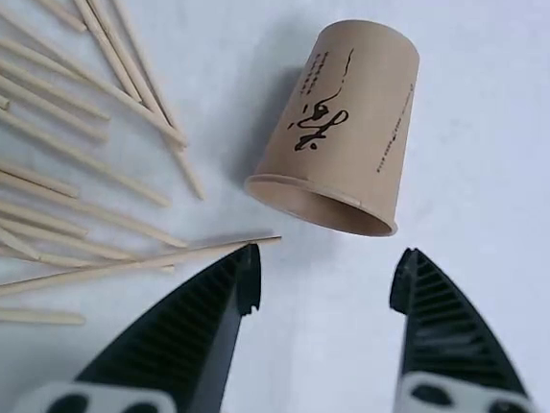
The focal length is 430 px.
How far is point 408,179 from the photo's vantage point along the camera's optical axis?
0.25 meters

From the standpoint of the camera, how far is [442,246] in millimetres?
258

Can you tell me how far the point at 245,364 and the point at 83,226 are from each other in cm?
11.4

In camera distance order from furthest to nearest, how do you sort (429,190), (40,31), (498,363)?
(429,190) → (40,31) → (498,363)

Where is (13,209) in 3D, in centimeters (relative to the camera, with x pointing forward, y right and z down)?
(21.9, -12.9, 0.2)

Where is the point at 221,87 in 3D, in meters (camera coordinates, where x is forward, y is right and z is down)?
(0.236, -0.029, -0.064)

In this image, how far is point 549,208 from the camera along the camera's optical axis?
26.9cm

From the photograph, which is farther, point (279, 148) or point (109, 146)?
point (109, 146)

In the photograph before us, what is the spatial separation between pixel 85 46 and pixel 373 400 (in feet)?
0.82

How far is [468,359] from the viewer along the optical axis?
0.283 feet

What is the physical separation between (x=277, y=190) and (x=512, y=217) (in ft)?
0.49

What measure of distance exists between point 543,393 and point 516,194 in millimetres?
129

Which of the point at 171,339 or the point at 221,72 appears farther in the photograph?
the point at 221,72

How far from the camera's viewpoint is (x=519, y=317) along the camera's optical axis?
26.7cm

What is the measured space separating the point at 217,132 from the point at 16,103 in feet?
0.33

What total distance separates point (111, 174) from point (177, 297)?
0.448 feet

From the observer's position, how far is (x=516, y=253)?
10.47 inches

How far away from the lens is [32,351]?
223 millimetres

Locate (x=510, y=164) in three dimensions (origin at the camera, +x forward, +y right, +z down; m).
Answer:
(0.263, 0.145, -0.026)

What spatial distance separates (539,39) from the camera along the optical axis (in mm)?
264

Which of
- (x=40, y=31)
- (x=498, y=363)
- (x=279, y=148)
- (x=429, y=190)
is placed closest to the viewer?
(x=498, y=363)

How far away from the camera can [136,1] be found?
0.23m

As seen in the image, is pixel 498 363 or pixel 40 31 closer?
pixel 498 363
